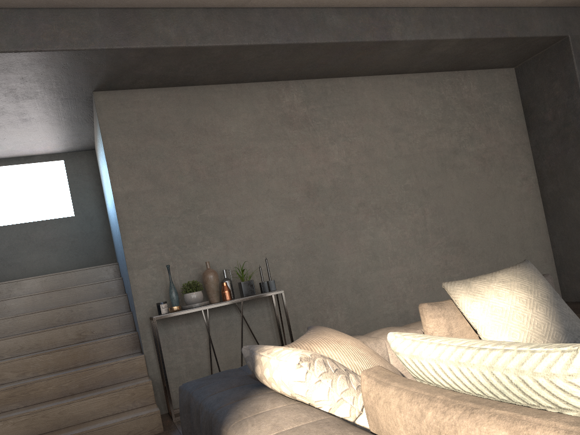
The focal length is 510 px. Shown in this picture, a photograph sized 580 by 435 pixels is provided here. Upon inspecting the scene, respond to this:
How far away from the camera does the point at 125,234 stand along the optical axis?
168 inches

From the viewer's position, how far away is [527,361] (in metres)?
0.75

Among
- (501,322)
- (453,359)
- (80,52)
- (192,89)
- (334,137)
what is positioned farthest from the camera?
(334,137)

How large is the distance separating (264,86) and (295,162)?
76 cm

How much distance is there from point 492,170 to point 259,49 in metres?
3.01

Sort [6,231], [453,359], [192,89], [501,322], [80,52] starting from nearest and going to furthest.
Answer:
[453,359], [501,322], [80,52], [192,89], [6,231]

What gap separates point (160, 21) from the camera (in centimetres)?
392

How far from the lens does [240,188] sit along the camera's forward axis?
470 centimetres

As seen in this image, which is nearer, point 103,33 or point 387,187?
point 103,33

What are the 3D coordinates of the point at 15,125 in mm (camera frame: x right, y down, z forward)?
(-2501, -833, 4769)

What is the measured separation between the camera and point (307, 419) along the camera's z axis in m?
1.22

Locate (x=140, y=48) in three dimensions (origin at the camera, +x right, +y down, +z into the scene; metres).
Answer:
(-1.08, -1.22, 3.84)

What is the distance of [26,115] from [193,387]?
11.8ft

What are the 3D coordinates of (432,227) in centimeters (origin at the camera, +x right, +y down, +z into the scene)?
(149, 11, 535)

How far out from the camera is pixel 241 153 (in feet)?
15.6

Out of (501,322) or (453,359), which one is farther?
(501,322)

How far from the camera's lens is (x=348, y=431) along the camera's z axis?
107 centimetres

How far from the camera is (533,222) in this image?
5.83m

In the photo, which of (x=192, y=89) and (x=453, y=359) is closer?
(x=453, y=359)

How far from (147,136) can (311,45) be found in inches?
62.3

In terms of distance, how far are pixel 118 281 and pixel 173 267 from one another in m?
1.17

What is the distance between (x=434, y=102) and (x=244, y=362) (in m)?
3.38

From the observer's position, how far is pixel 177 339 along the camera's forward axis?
4274 millimetres
